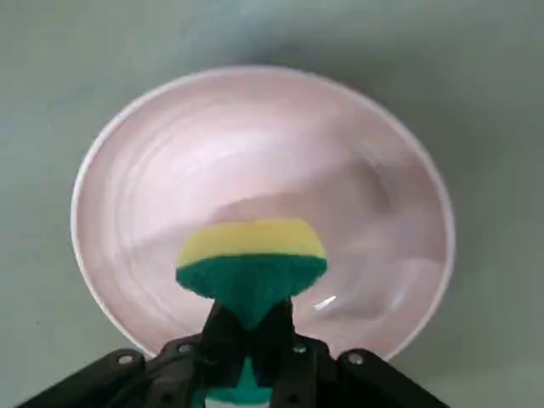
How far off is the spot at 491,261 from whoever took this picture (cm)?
approximately 18.9 centimeters
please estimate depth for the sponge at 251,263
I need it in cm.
approximately 13.4 centimeters
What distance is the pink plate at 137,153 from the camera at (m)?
approximately 0.170 meters
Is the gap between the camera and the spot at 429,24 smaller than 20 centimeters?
yes
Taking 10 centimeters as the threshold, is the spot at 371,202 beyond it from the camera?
yes
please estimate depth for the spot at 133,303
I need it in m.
approximately 0.204 meters
